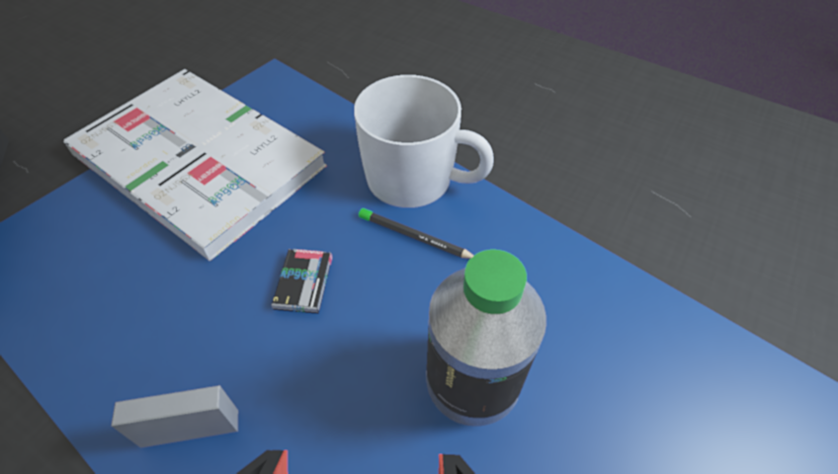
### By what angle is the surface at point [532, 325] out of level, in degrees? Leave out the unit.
54

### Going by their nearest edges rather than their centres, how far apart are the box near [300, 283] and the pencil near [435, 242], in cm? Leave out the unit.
4.3

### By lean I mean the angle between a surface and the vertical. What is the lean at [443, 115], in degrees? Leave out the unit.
2

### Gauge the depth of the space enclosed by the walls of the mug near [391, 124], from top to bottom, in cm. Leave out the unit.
7.2

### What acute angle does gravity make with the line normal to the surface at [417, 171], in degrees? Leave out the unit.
88

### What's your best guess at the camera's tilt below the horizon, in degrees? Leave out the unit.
53

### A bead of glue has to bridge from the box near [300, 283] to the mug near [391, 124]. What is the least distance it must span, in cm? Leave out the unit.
6.9

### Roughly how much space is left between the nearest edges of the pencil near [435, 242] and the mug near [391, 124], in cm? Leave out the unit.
1.7

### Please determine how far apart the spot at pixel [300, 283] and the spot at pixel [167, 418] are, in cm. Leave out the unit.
12.7

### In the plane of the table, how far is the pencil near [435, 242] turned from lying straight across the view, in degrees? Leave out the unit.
26

